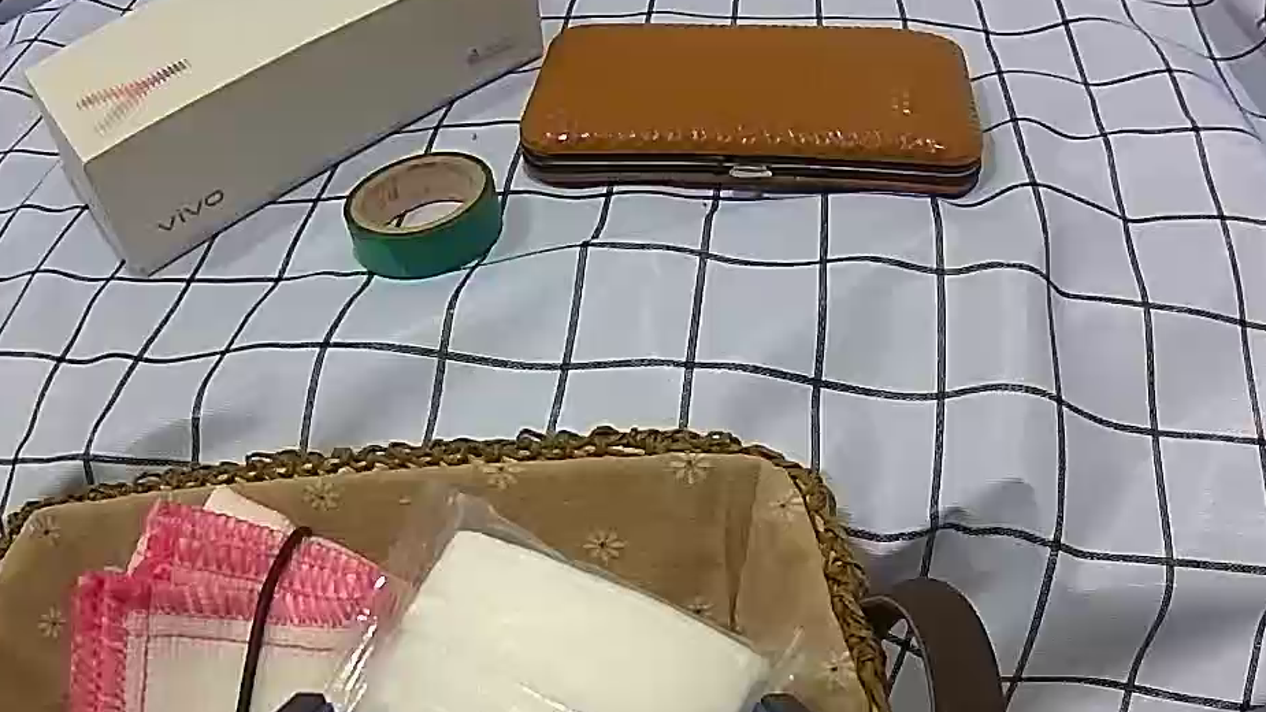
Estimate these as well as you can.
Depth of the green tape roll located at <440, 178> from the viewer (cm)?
32.0 cm
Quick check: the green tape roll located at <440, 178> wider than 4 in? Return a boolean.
False
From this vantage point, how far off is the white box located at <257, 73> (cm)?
31.2 cm
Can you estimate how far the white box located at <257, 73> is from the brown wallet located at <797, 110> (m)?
0.177 m
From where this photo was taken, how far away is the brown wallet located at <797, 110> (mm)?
311 mm
